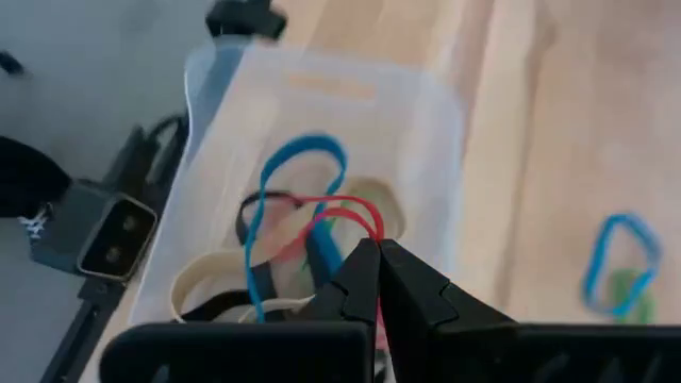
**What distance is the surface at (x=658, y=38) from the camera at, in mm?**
approx. 309 mm

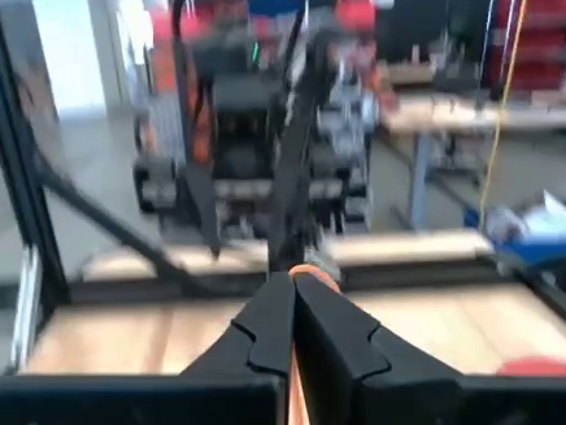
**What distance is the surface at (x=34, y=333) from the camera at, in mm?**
approx. 550 mm

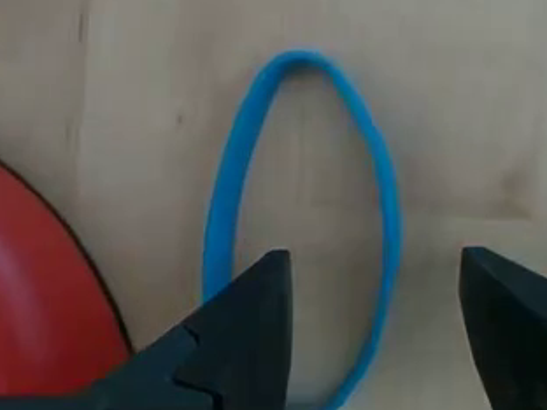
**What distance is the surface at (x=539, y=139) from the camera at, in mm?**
approx. 108 mm

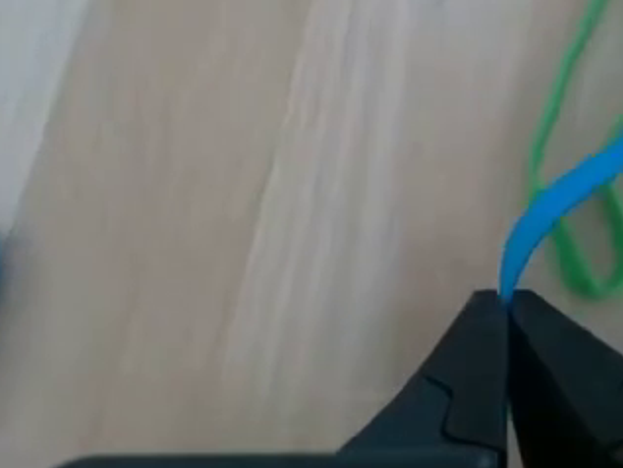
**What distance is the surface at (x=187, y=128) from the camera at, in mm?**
approx. 130 mm

